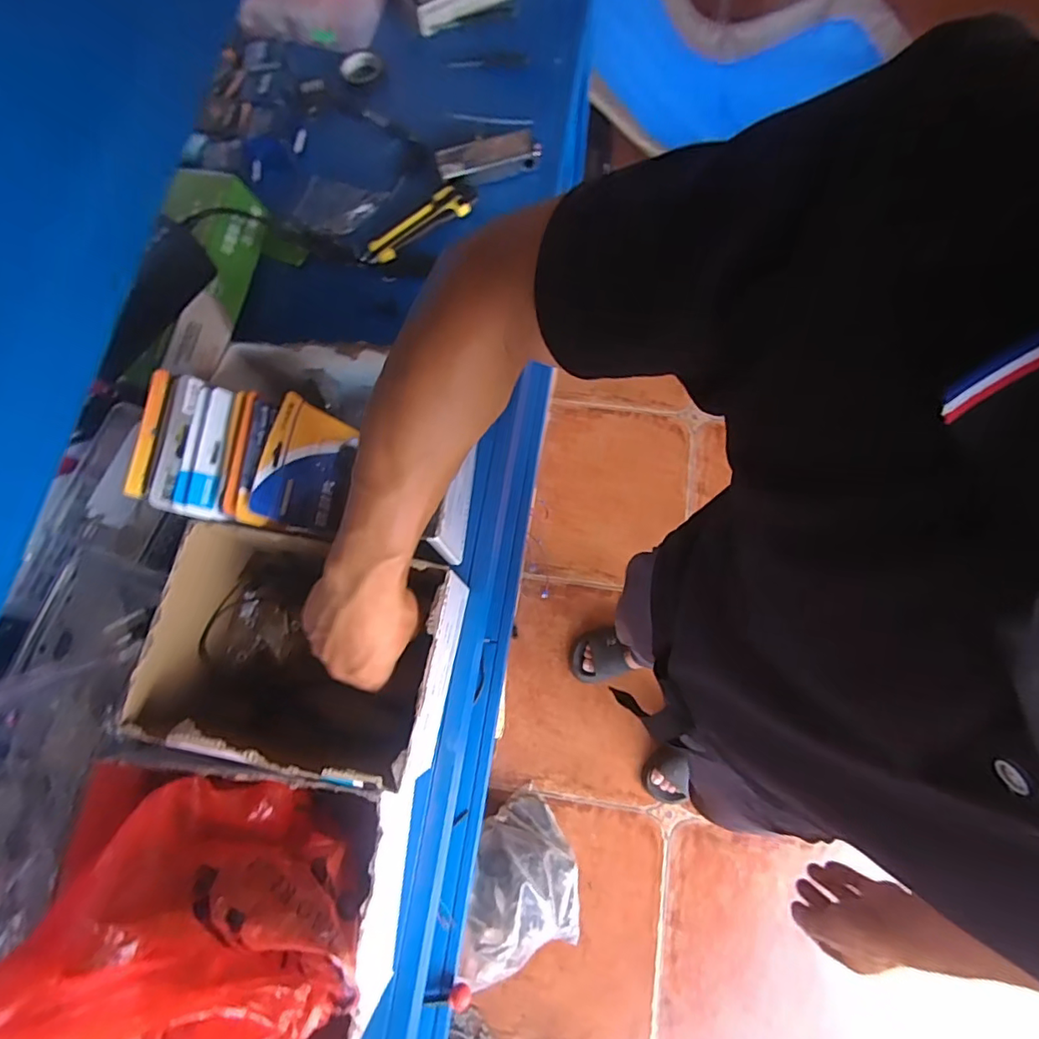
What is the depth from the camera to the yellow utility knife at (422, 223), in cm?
63.0
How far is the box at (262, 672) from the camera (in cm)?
46.5
